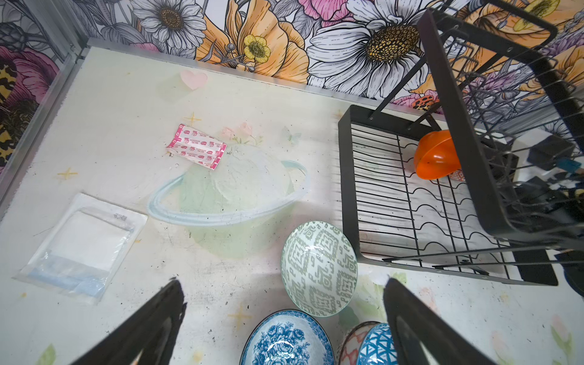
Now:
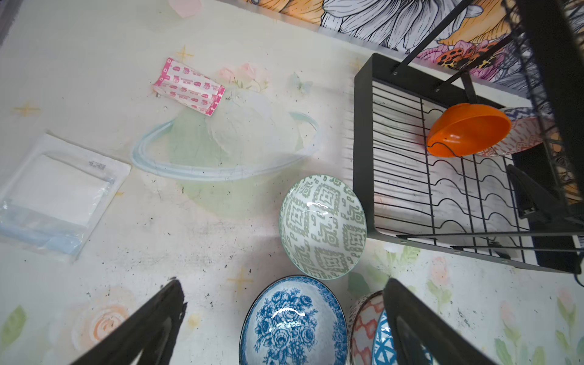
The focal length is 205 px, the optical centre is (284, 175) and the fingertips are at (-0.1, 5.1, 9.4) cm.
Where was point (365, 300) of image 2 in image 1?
[350, 331]
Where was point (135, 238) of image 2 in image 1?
[149, 280]
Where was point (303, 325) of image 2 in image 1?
[297, 358]
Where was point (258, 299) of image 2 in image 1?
[255, 332]
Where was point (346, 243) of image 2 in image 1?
[338, 288]
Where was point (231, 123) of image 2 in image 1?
[231, 174]
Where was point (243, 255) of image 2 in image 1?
[241, 292]
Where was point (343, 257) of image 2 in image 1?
[334, 300]
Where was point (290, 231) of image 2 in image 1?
[290, 266]
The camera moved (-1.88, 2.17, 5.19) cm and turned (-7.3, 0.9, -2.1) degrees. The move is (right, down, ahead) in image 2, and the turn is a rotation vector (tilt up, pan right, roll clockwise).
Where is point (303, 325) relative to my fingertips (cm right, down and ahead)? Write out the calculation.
Match in image 1: (297, 358)
Lens distortion: small
With the camera's turn undone = (297, 358) rotated by (7.3, -0.9, 2.1) degrees = (287, 316)
Shift in x = 287 - 303 = -16 px
Pixels from centre = 287 - 284 = 3 px
Depth = (focal length * move right - pixels from centre * move ahead) / shift = (205 * (-1.88) - 3 * 5.19) / (-16) = (-385.4 - 15.57) / (-16) = -400.97 / (-16) = 25.1 cm
Right of the camera ≈ 2.3 cm
Down from the camera ≈ 17.1 cm
Offset = (right, down, depth) - fingertips = (2.3, 17.1, 25.1) - (-0.1, 5.1, 9.4) = (2.4, 12.0, 15.7) cm
If I closed now, would that point be between the fingertips? no
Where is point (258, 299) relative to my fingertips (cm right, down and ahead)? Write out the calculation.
Match in image 1: (255, 332)
Lens distortion: small, but non-square pixels can throw off triangulation
Depth ≈ 21.8 cm
Right of the camera ≈ -2.7 cm
Down from the camera ≈ 12.3 cm
Offset = (right, down, depth) - fingertips = (-2.7, 12.3, 21.8) - (-0.1, 5.1, 9.4) = (-2.6, 7.2, 12.4) cm
If I closed now, would that point be between the fingertips? no
